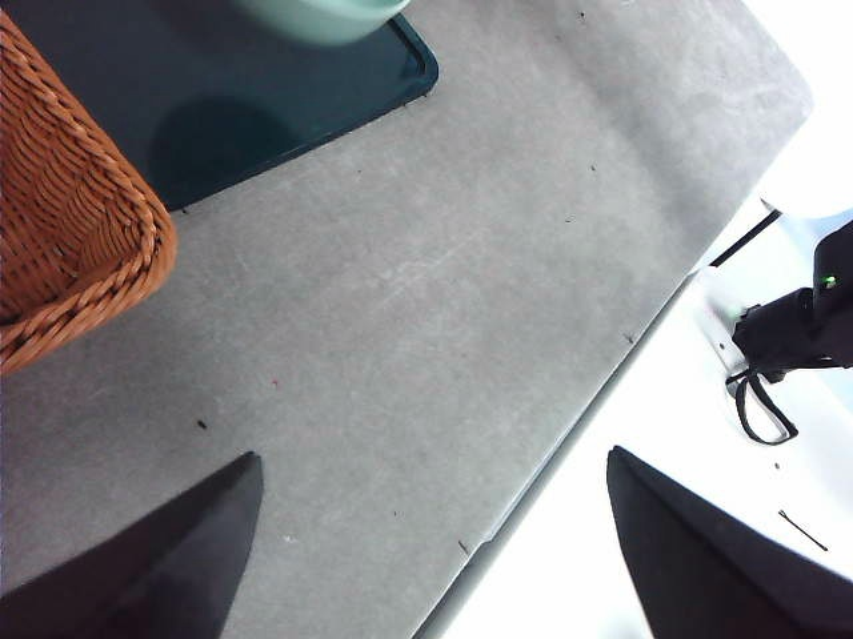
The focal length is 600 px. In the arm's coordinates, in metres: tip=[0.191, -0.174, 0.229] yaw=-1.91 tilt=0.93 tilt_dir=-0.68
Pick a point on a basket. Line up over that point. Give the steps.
Basket: at (87, 232)
Where the gripper would land: (261, 575)
Error right in the picture ≈ -0.107 m
Error up in the picture ≈ 0.143 m
Picture right, in the arm's axes = (cos(yaw), sin(yaw)) = (cos(-1.91), sin(-1.91)) = (-0.333, -0.943)
Picture up, in the arm's axes = (-sin(yaw), cos(yaw)) = (0.943, -0.333)
Move = error right × picture right + error up × picture up = -0.107 × (-0.333, -0.943) + 0.143 × (0.943, -0.333) = (0.170, 0.053) m
New position = tip + move = (0.191, -0.174) + (0.170, 0.053) = (0.361, -0.121) m
Distance to move = √(0.170² + 0.053²) = 0.178 m
Lined up already (within 0.02 m)? 0.178 ≥ 0.02, so no
